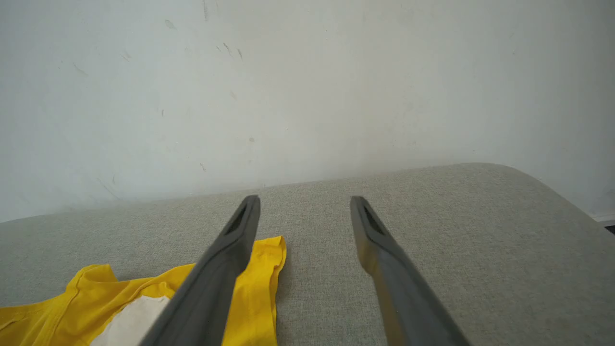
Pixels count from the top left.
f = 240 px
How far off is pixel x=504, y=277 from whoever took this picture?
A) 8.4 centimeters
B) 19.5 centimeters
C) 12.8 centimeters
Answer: B
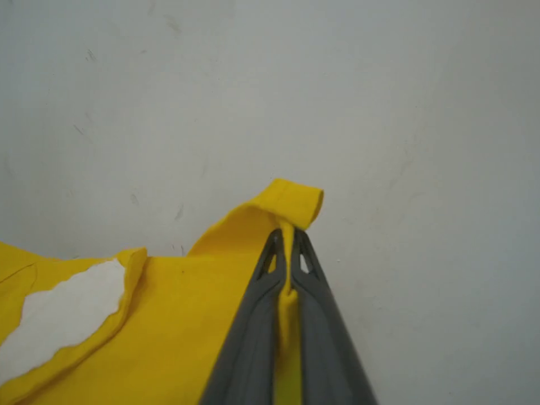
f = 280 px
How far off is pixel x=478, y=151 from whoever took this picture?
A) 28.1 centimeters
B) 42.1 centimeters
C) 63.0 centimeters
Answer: A
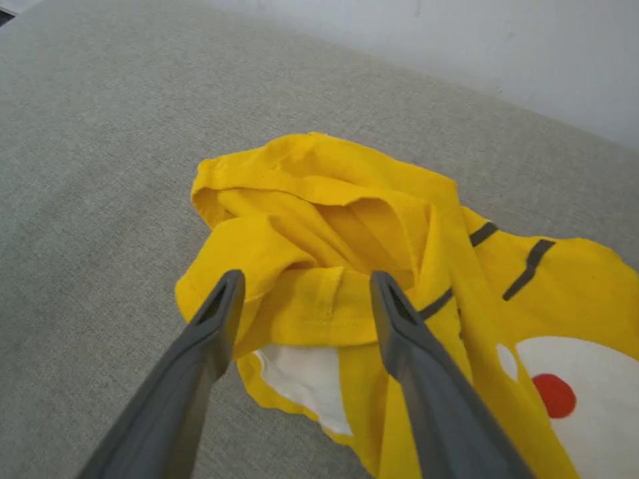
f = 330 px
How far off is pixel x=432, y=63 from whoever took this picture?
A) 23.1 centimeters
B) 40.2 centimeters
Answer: B
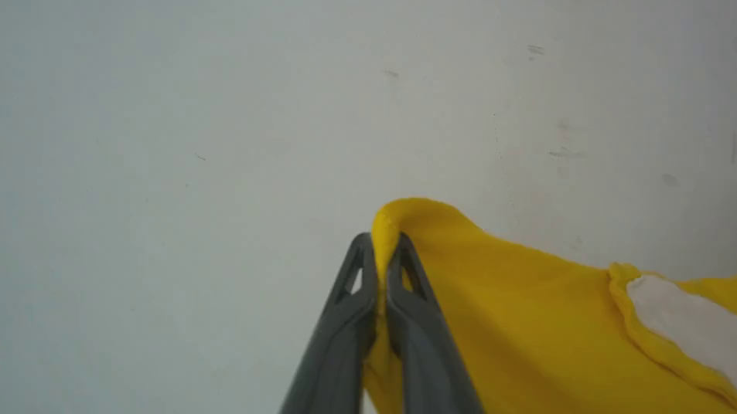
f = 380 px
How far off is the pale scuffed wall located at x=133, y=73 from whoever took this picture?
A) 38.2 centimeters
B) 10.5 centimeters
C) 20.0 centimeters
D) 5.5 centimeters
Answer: A
